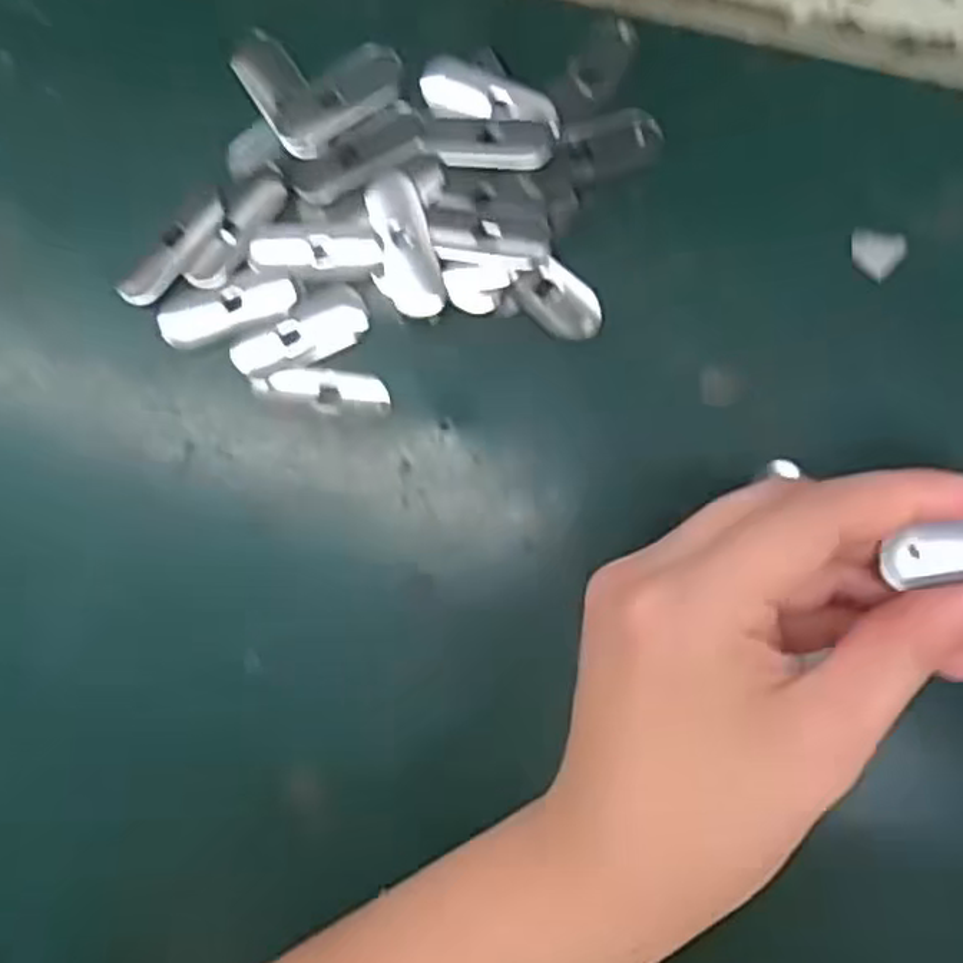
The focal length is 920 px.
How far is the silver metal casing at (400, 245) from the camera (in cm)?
32.5
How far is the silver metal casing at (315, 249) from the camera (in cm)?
32.8
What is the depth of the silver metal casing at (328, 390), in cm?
32.8
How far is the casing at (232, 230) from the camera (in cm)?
33.2
